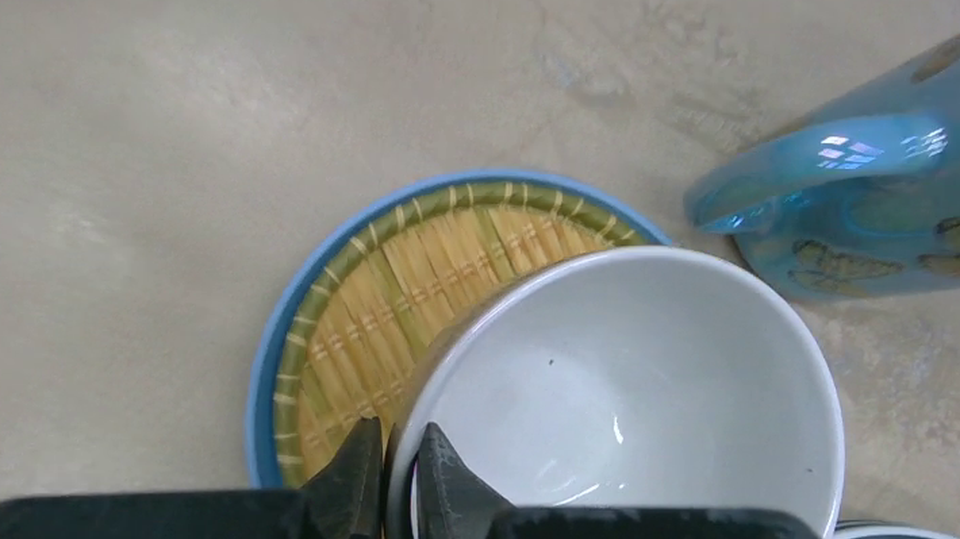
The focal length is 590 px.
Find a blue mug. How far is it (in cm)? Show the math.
Position in the image: (841, 201)
Edges: (823, 107), (919, 290)
Span in pixels = sqrt((919 - 823)^2 + (290 - 107)^2) = 207 px
Actual span ≈ 7.8 cm
Depth = focal length * actual span / span in pixels = 590 * 7.8 / 207 = 22.2 cm
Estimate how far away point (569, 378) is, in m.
0.175
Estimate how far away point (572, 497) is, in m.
0.180
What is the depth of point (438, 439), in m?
0.119
